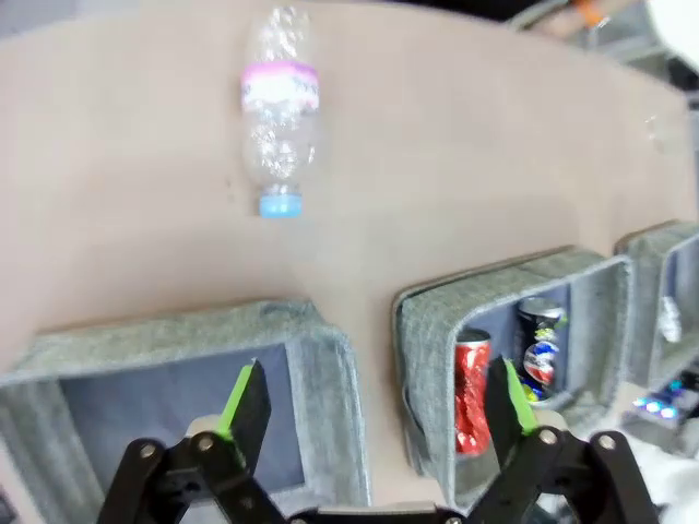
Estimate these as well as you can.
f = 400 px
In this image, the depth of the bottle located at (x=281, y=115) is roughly 10.7 inches.
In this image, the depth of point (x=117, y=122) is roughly 10.4 inches.
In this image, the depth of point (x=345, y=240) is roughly 13.6 inches.
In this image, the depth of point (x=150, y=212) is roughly 11.2 inches.
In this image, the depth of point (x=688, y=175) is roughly 22.8 inches.
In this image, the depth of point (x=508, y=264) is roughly 16.1 inches.
